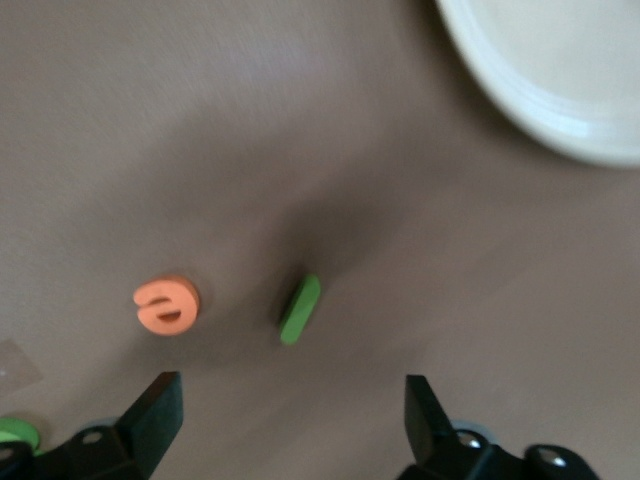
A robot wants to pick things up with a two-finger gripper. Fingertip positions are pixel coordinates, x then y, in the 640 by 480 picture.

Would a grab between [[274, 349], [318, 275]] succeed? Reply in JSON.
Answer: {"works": false, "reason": "slips"}

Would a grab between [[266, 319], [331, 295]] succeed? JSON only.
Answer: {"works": false, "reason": "slips"}

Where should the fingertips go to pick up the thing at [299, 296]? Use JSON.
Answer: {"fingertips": [[267, 295], [329, 318]]}

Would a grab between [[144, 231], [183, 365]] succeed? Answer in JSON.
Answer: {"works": true}

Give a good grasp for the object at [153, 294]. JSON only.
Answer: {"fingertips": [[115, 274], [219, 324]]}

